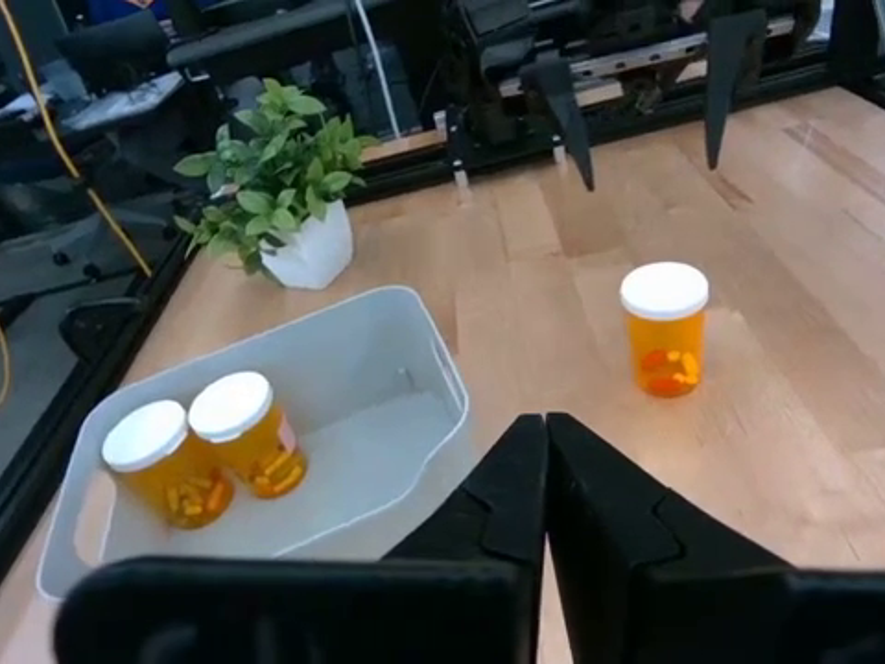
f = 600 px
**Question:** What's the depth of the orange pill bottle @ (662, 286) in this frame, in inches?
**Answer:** approx. 13 inches

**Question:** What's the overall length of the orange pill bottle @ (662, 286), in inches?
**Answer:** approx. 3 inches

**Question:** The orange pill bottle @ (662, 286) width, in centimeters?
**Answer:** approx. 4 centimeters

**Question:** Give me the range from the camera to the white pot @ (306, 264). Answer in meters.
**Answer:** approx. 0.50 meters

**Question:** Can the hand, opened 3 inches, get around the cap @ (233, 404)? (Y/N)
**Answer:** Y

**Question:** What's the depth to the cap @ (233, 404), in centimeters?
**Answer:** approx. 33 centimeters

